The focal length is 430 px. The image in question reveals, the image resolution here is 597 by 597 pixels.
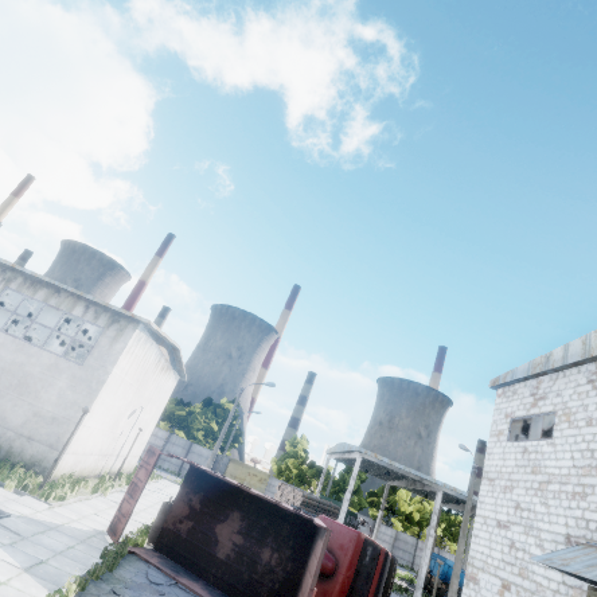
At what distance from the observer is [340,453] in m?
42.7

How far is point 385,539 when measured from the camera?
58.4 m

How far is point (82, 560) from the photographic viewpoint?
12.3 m

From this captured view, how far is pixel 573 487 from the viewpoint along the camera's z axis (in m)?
13.9

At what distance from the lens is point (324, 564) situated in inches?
591

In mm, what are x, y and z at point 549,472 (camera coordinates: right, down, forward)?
(8589, 5880, 15224)

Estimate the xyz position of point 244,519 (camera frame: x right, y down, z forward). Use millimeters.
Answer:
(-1864, 7428, 15163)

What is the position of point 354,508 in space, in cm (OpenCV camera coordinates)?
(771, 2888, 6197)

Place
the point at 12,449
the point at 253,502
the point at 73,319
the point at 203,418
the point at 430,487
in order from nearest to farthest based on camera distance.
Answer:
1. the point at 253,502
2. the point at 12,449
3. the point at 73,319
4. the point at 430,487
5. the point at 203,418

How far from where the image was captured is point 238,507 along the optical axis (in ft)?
50.6

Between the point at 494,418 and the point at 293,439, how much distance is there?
5885cm

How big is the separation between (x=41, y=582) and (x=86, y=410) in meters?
8.54

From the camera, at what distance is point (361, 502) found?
62.1 meters

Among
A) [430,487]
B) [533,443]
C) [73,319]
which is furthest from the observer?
[430,487]

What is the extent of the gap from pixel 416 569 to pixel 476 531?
157ft

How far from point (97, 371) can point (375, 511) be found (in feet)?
169

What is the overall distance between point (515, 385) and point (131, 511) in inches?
633

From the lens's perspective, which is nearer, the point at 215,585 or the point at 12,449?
the point at 215,585

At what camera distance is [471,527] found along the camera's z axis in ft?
193

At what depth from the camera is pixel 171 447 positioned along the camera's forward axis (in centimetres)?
5108

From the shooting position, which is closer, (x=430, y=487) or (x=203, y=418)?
(x=430, y=487)

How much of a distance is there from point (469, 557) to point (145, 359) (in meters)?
18.9

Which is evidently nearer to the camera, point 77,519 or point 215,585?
point 215,585
